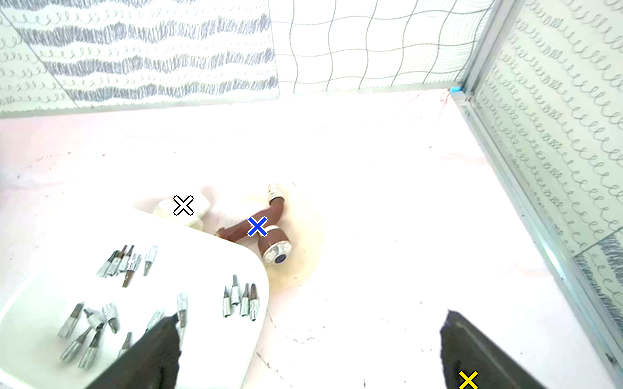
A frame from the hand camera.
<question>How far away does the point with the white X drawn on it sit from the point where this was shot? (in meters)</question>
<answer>0.365 meters</answer>
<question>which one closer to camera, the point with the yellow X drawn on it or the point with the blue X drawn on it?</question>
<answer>the point with the yellow X drawn on it</answer>
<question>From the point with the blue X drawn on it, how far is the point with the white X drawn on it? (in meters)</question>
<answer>0.101 meters</answer>
